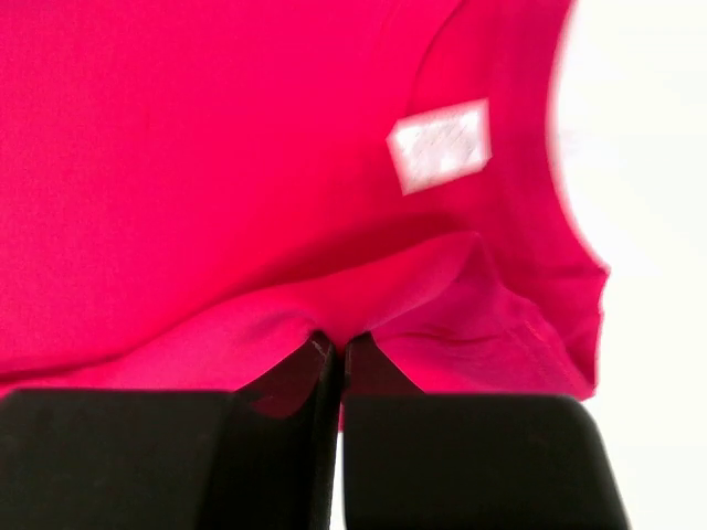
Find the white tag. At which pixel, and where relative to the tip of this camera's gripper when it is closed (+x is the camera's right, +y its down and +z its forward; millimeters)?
(440, 144), offset (39, -70, 39)

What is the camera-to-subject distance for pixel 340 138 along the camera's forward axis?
0.187 m

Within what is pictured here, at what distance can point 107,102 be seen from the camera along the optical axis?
0.584ft

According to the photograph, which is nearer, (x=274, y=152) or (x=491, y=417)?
(x=491, y=417)

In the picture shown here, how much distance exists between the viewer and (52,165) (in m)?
0.184

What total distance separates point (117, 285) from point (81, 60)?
96 millimetres

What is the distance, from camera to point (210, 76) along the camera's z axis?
6.99 inches

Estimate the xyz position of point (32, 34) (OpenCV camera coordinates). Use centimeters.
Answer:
(-12.8, -8.8, 16.6)

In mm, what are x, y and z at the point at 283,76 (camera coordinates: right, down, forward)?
(-33, -77, 179)

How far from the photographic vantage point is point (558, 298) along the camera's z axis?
21.0 centimetres

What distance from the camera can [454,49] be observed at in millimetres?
176

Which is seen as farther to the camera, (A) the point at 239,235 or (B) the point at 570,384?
(B) the point at 570,384

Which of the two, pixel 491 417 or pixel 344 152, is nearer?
pixel 491 417

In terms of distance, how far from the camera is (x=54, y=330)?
7.97 inches

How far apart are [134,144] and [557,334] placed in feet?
0.702

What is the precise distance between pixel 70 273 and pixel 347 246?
12.8 centimetres

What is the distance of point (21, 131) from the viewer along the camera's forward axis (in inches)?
7.01

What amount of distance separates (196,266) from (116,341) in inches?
2.20
